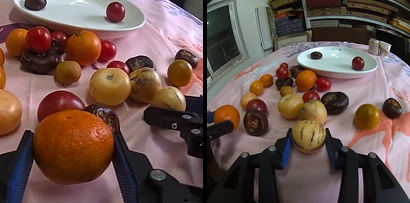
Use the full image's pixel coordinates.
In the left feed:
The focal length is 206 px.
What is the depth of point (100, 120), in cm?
11.3
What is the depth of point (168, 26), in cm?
42.4
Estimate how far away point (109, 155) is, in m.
0.105
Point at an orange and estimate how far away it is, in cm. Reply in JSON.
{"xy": [74, 146], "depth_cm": 9.8}
